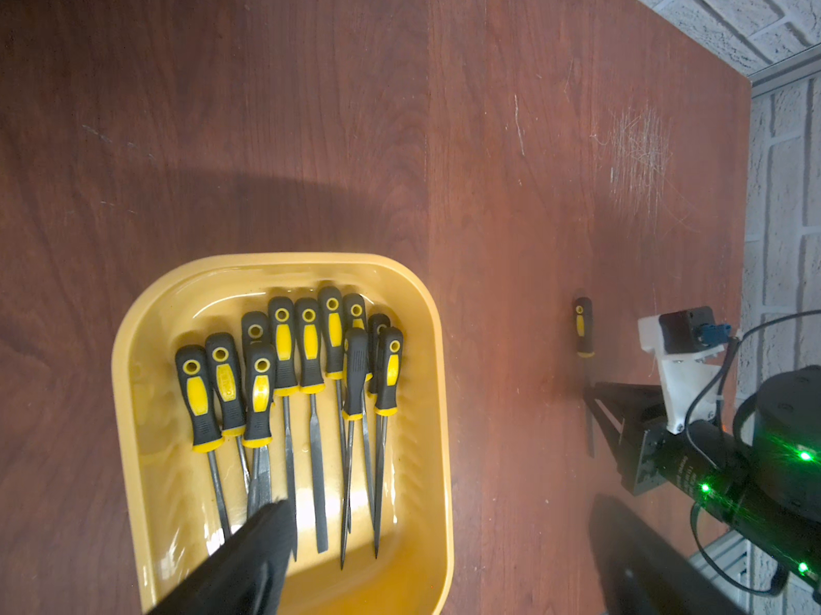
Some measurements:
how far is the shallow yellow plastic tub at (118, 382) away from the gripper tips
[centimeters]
Approx. 15.8 centimeters
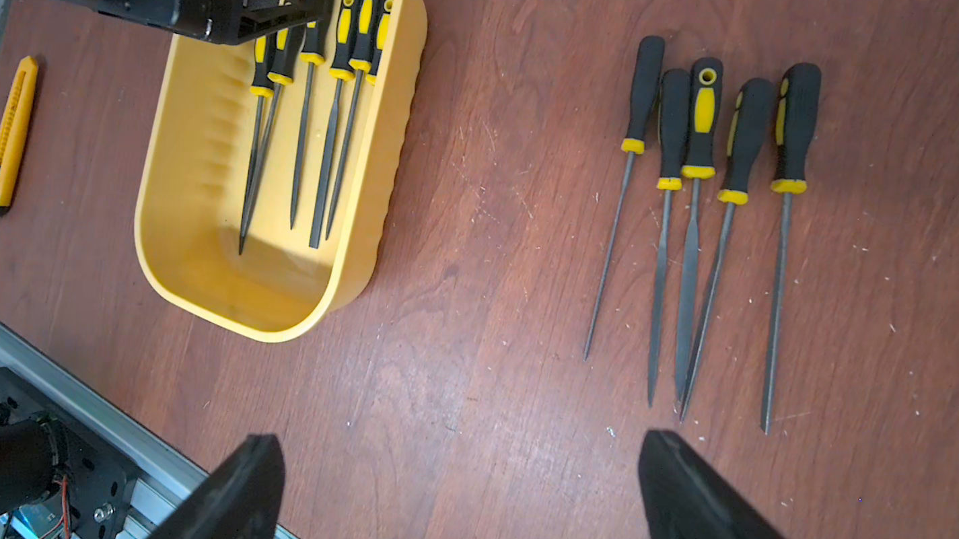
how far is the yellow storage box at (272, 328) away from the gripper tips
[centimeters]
Approx. 20.3 centimeters
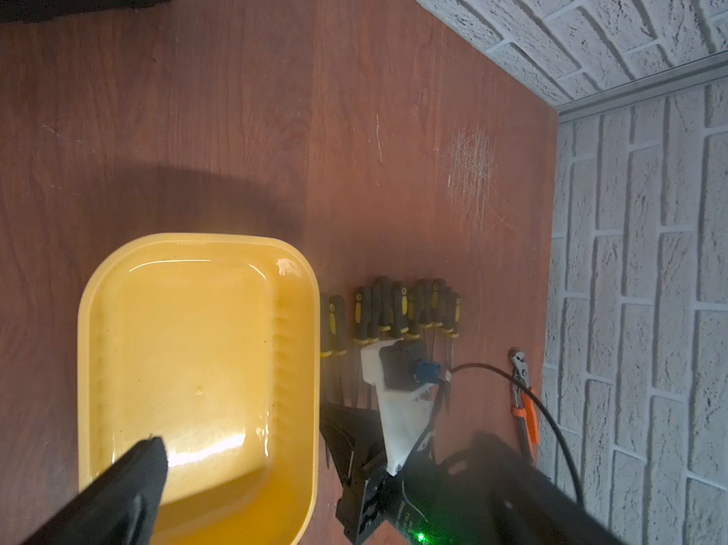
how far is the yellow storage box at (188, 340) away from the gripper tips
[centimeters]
Approx. 21.4 centimeters
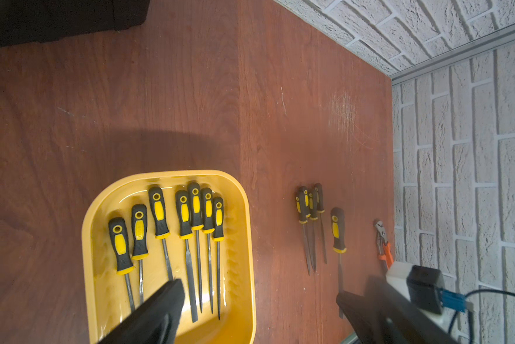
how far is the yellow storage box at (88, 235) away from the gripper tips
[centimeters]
Approx. 18.4 centimeters
